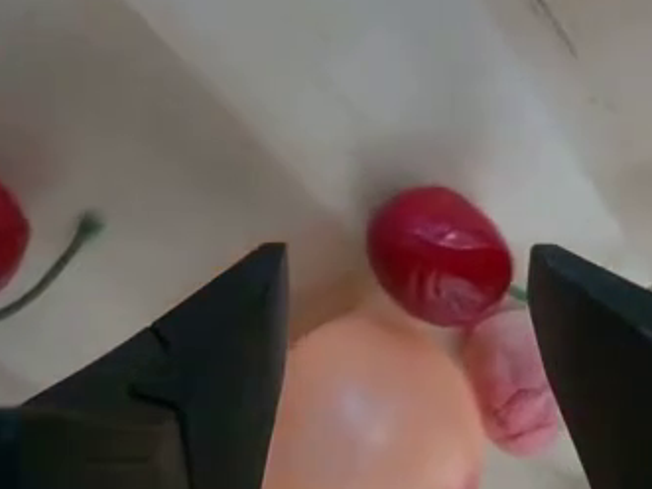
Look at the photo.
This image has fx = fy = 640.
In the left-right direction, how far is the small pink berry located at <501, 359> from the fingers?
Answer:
Right 1.8 centimeters.
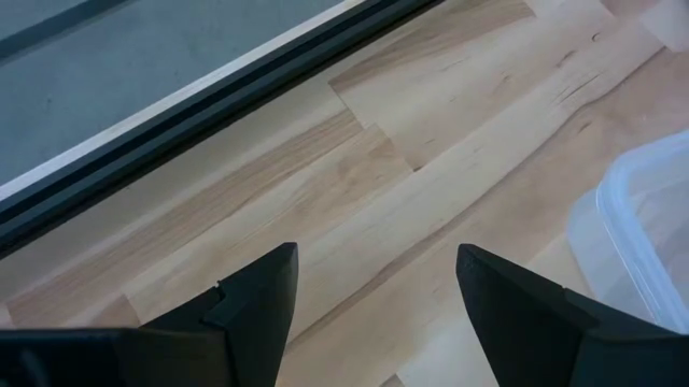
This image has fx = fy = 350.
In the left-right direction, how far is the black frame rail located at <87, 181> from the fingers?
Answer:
Left 19.3 centimeters.
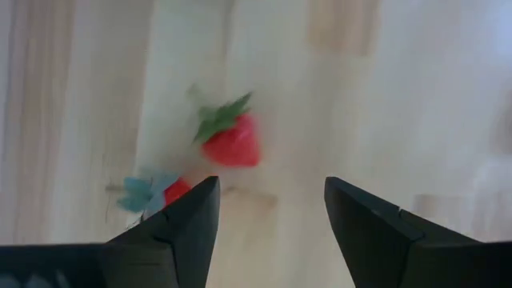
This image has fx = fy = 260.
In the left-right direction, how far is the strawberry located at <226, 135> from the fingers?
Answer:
Left 2.8 centimeters.
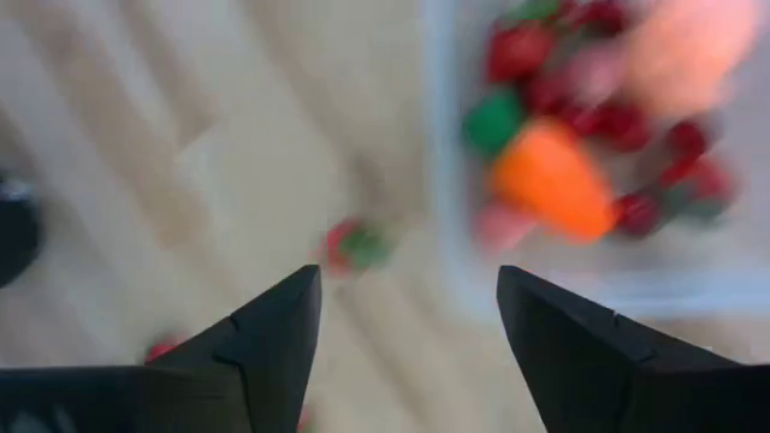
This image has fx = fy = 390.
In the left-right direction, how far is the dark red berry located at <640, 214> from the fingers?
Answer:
Right 13.0 centimeters.
